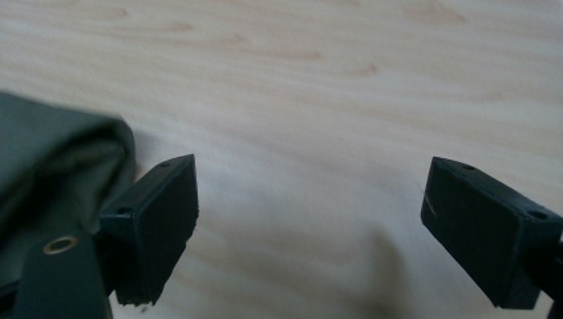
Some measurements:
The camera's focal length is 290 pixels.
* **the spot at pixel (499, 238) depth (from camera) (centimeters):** 7
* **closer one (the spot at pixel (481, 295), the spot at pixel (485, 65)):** spot at pixel (481, 295)
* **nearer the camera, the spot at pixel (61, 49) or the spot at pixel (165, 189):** spot at pixel (165, 189)
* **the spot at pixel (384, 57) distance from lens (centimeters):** 16
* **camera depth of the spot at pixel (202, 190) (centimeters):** 13
